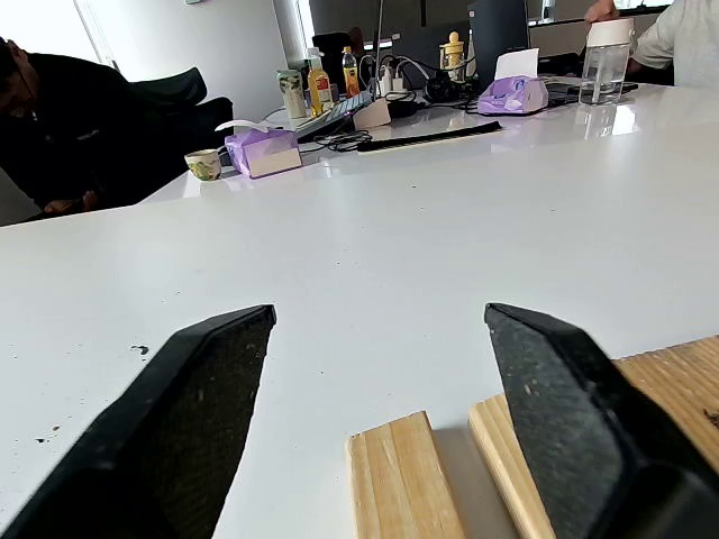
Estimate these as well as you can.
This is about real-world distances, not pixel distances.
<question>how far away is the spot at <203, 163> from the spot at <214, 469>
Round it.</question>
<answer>Just about 65 cm.</answer>
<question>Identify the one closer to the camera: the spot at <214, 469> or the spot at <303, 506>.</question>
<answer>The closer one is the spot at <214, 469>.</answer>
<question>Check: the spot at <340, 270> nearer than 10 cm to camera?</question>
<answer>no</answer>
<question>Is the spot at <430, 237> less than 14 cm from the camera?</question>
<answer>no</answer>
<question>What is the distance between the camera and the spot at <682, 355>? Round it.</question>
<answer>Somewhere near 14 cm.</answer>
